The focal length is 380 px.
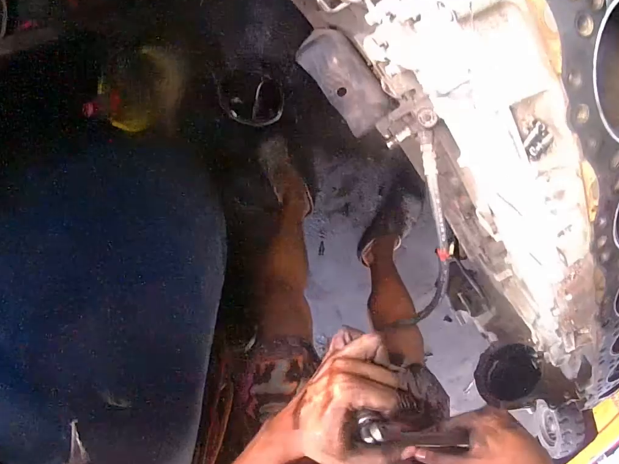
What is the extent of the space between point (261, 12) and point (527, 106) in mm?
917

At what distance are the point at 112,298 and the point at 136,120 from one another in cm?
44.8

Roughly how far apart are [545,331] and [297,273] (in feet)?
1.66

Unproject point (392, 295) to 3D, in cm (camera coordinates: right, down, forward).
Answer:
(21.1, 16.0, 93.1)

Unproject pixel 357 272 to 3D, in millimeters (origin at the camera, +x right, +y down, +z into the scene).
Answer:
(163, 139, 1278)

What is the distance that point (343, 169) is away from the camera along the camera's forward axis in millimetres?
1123

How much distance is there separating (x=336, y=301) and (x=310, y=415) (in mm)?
1118

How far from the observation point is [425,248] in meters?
1.12

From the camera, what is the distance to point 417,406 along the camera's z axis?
21.19 inches

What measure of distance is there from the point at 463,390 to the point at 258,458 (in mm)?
1681

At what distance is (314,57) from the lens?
20.38 inches

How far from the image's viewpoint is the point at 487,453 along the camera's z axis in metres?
0.32

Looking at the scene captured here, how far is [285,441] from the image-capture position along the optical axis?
29.6 centimetres

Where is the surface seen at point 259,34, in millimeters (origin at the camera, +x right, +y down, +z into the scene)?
(-140, -546, 921)

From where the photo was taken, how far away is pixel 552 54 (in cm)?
19.5

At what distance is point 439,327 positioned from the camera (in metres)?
1.44

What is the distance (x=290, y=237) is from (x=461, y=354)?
3.843 ft

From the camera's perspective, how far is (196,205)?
76.1 cm
